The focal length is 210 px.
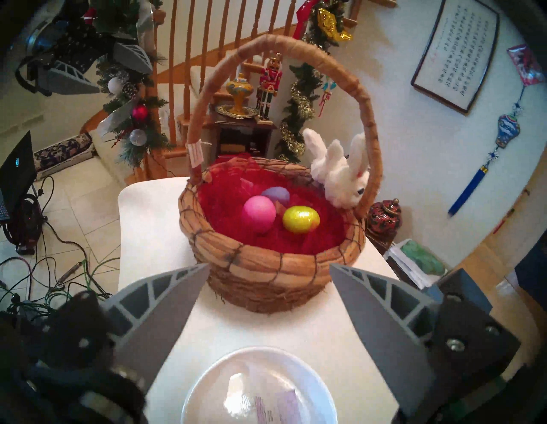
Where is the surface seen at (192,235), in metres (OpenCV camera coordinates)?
(-0.076, 0.026, 0.202)

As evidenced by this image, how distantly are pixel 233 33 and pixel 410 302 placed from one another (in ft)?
4.905

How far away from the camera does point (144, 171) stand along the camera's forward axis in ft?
3.877

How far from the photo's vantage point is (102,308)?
6.0 centimetres

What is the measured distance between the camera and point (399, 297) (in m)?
0.073

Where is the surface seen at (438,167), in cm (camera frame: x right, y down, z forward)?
(97.8, -24.4, 107.6)

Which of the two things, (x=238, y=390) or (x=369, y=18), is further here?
(x=369, y=18)

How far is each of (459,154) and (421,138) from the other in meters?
0.232

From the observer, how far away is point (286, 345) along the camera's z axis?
9.73 inches

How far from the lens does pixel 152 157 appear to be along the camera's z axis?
1.066 meters

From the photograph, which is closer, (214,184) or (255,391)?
(255,391)

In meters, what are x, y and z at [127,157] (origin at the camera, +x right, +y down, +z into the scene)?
(-0.690, -0.254, 0.939)

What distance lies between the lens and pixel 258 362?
19.5 cm

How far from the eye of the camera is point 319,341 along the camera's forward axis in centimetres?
25.8

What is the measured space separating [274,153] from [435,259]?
1177 millimetres

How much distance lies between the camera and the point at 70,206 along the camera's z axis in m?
1.243

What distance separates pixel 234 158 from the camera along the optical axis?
317 millimetres

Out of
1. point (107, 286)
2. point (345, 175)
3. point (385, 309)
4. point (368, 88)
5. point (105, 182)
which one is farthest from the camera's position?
point (105, 182)

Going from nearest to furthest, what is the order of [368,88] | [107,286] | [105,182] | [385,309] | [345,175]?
1. [385,309]
2. [345,175]
3. [107,286]
4. [368,88]
5. [105,182]

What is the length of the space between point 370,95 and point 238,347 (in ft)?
4.726

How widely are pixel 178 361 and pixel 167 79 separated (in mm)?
1390

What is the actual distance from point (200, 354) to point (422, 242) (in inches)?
57.89

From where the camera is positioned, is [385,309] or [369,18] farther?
[369,18]
